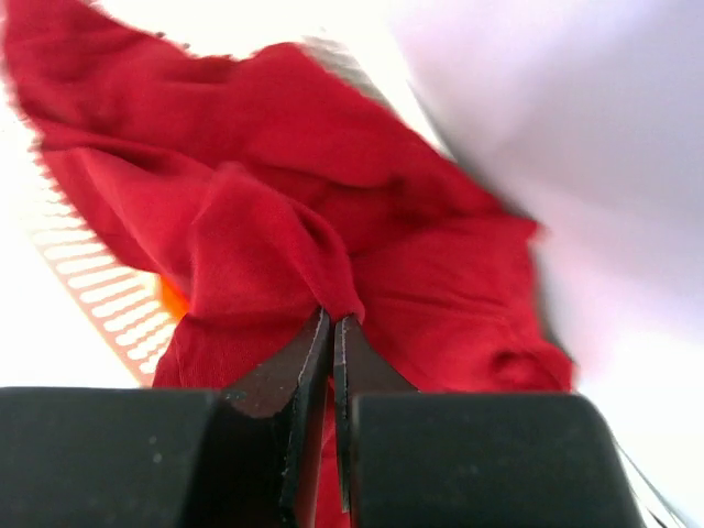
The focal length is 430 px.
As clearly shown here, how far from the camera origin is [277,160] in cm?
26.7

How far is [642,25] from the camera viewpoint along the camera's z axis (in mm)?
117

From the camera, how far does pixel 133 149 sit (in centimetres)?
26.4

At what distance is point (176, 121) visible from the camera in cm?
27.7

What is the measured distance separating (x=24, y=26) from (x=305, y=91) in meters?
0.182

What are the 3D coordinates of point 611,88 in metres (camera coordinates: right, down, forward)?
(0.085, -0.060, 0.140)

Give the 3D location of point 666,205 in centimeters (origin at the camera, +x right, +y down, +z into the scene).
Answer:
(11.4, -2.4, 15.5)

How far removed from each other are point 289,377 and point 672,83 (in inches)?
5.23

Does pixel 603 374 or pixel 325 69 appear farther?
pixel 603 374

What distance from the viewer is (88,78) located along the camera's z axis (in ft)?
0.917

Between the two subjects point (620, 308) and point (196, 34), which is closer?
point (620, 308)

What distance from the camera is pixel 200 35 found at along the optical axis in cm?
30.4

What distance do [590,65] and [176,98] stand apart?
24.1cm

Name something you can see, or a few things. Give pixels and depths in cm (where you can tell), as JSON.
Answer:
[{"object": "white lattice basket", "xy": [100, 297], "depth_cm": 28.1}, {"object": "red t-shirt", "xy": [275, 242]}]

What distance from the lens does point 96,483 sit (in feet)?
0.095

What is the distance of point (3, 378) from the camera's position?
337 millimetres

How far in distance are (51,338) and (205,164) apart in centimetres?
20.0

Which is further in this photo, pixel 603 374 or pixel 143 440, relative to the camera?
pixel 603 374
